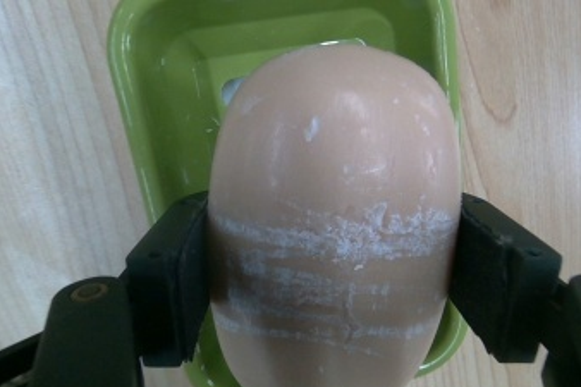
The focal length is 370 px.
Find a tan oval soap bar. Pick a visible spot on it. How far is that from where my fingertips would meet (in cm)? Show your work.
Where the fingertips would meet: at (334, 234), depth ≈ 11.2 cm
Tan oval soap bar: at (334, 207), depth ≈ 6.1 cm
Forward = object depth - fingertip depth = 6.1 - 11.2 = -5.1 cm
Right of the fingertips ≈ -0.4 cm
Down from the fingertips ≈ -0.8 cm
Straight-line distance = √(forward² + right² + down²) = √((-5.1)² + (-0.4)² + (-0.8)²) = 5.2 cm
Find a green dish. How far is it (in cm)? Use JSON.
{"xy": [188, 45], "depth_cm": 11.2}
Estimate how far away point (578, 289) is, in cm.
6.4
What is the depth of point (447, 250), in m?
0.07
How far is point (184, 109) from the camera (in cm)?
11.2
